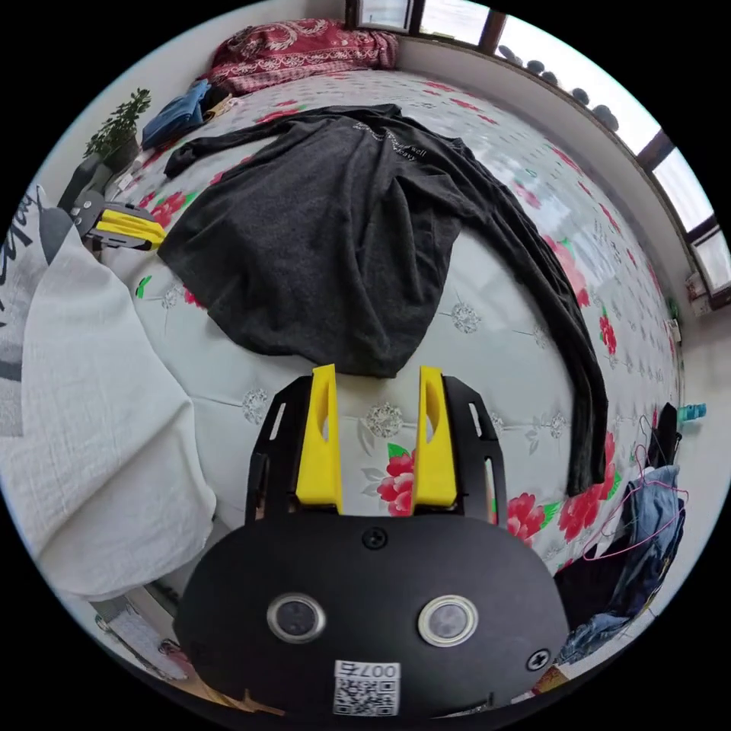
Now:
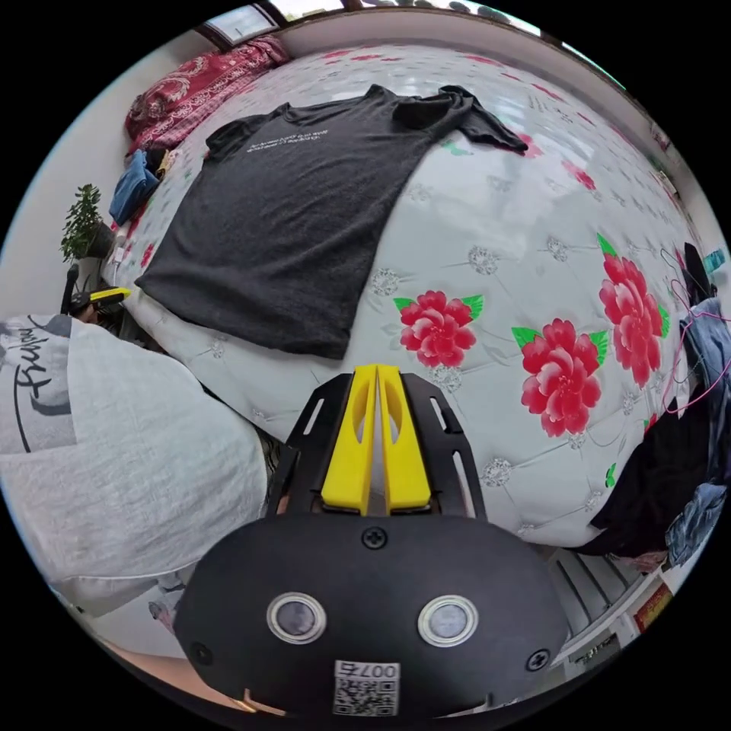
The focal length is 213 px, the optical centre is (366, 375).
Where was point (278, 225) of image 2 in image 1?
[288, 271]
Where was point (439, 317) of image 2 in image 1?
hidden
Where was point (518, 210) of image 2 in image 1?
[545, 374]
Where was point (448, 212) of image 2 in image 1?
[483, 357]
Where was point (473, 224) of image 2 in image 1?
[500, 381]
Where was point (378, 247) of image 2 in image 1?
[395, 373]
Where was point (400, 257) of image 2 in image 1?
[414, 397]
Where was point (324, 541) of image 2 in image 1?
on the gripper
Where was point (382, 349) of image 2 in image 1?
[356, 491]
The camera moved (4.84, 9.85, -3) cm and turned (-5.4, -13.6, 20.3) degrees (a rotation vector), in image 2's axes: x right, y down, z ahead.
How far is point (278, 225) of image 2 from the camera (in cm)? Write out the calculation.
In image 1: (288, 271)
Lens distortion: too large to triangulate
Depth by eye: about 21.9 cm
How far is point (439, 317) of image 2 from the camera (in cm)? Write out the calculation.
In image 1: hidden, so can't triangulate
Depth by eye: about 19.1 cm
